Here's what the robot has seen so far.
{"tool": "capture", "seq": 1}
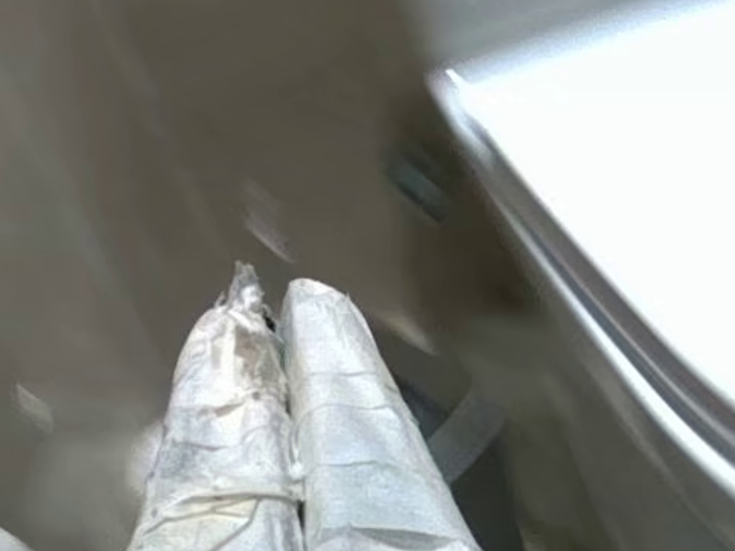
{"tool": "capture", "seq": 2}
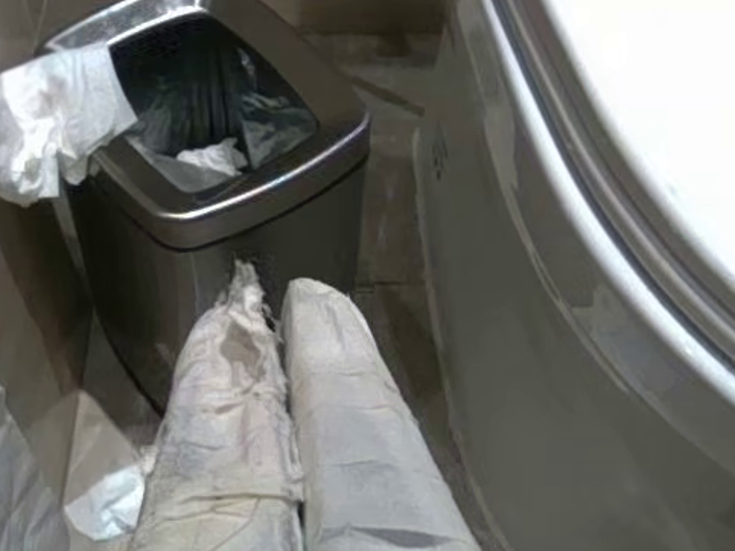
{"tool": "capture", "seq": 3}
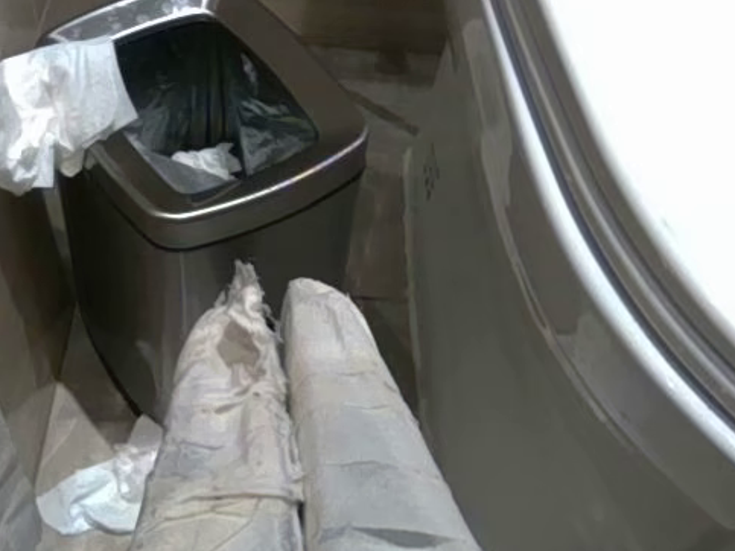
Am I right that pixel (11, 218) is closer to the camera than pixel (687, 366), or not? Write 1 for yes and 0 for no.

0

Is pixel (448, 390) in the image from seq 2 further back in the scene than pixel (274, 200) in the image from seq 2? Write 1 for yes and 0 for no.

1

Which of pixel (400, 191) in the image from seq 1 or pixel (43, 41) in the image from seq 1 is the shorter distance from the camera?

pixel (43, 41) in the image from seq 1

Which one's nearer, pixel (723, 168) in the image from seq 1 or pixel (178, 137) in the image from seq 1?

pixel (723, 168) in the image from seq 1

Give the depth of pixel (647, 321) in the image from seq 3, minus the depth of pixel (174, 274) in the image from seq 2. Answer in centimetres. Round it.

-22 cm

